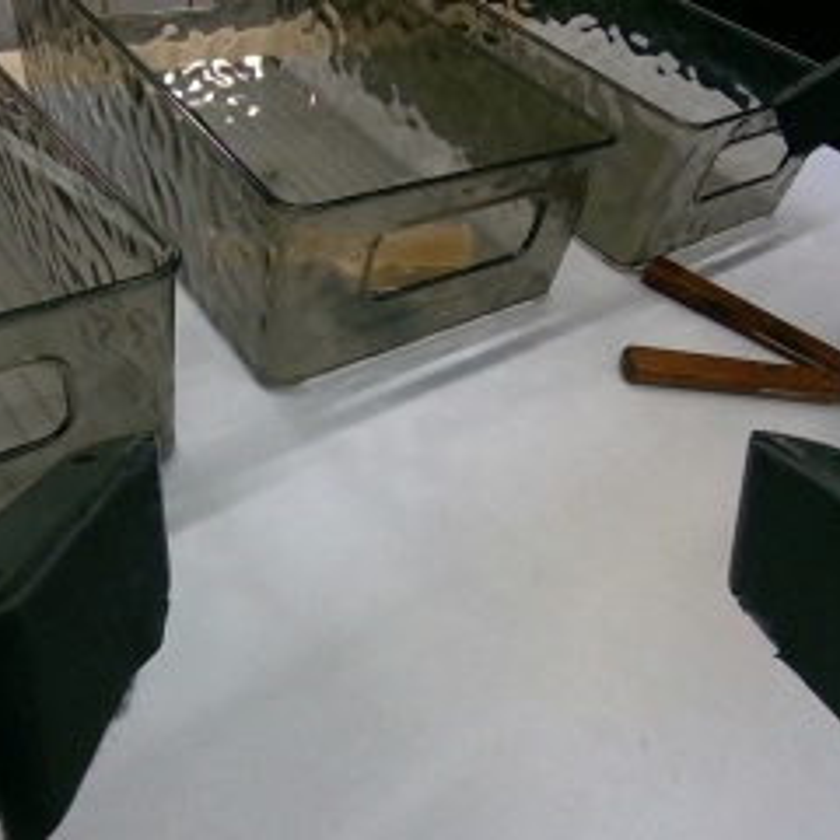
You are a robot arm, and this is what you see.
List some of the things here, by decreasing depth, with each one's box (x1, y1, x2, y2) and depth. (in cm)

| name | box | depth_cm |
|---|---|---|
| clear gray plastic bin | [416, 0, 812, 266] | 46.7 |
| clear gray plastic bin | [14, 0, 612, 385] | 37.9 |

